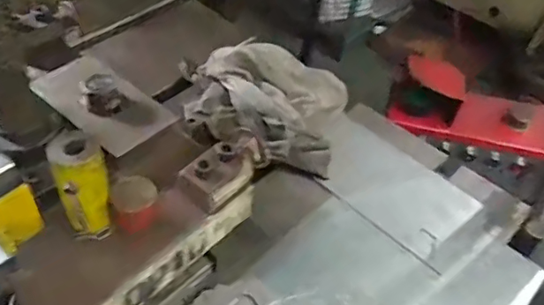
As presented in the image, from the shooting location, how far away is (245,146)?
54.6 cm

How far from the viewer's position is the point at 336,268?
2.074 ft

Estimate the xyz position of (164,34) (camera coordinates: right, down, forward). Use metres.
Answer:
(-0.200, -0.219, 1.012)

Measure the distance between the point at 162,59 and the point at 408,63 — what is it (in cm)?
55.1

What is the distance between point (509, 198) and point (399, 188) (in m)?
0.158

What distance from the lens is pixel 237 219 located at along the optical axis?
566mm

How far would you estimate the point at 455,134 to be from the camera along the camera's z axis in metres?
1.203

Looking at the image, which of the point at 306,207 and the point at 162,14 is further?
the point at 162,14

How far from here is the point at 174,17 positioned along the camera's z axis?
1.012 m

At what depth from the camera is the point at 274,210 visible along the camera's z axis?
73.9cm

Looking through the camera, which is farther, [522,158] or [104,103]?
[522,158]

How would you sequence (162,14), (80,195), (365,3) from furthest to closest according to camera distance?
1. (365,3)
2. (162,14)
3. (80,195)

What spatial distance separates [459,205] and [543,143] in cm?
60.5

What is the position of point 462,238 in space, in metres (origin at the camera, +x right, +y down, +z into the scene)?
(0.240, 0.109, 0.687)

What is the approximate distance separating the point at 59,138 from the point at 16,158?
0.071 meters

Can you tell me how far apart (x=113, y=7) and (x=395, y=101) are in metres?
0.679

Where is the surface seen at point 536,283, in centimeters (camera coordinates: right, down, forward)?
(31.0, 15.4, 63.8)

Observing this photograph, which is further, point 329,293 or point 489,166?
point 489,166

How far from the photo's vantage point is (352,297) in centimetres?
61.8

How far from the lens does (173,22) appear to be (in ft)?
3.323

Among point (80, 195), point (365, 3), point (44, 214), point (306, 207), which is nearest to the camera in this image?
point (80, 195)

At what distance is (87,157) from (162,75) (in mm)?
590

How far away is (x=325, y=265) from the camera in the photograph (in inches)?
24.94
